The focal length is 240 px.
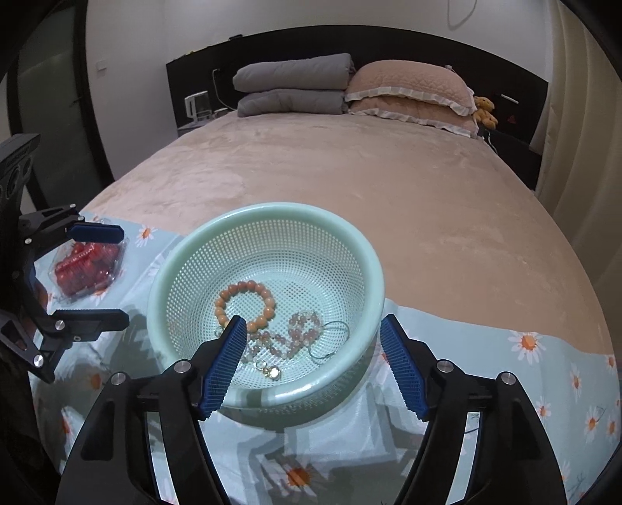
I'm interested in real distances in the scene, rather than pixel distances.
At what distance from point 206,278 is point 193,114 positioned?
1.679 metres

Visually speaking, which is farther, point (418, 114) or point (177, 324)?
point (418, 114)

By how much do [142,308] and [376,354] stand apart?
0.285m

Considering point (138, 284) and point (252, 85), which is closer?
point (138, 284)

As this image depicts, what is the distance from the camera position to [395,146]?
0.636 metres

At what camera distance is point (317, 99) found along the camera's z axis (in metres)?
1.007

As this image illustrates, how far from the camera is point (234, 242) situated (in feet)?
0.882

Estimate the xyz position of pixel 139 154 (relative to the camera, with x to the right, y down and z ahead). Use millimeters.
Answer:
(-1435, -880, 1487)

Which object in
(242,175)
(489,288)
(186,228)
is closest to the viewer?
(489,288)

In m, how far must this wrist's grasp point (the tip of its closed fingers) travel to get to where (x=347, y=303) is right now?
0.115

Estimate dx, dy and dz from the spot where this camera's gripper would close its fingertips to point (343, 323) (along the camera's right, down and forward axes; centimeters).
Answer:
(3.1, 2.8, 10.1)

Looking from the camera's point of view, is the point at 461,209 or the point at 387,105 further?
the point at 387,105

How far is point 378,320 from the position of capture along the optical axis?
0.517 ft

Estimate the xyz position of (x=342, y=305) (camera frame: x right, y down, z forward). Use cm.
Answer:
(3.3, 4.8, 24.6)

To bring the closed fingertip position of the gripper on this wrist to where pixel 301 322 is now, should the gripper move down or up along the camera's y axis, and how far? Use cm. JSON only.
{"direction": "down", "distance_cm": 2.8}

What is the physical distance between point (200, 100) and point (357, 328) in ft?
5.996

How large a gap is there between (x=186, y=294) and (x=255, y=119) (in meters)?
1.081

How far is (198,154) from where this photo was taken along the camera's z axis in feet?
2.197

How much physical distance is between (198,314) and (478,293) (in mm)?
339

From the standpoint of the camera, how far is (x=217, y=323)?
9.65 inches

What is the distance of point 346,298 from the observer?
0.242 meters

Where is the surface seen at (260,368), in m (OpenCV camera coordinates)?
(-0.047, 0.104, 0.208)

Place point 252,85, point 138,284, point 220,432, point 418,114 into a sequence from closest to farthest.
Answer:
point 220,432 < point 138,284 < point 418,114 < point 252,85

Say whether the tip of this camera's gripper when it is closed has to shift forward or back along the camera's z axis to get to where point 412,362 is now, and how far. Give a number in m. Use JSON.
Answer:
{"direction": "back", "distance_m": 0.050}

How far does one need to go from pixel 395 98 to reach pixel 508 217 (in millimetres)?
901

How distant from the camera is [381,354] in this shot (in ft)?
0.672

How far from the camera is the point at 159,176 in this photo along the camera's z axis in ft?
1.905
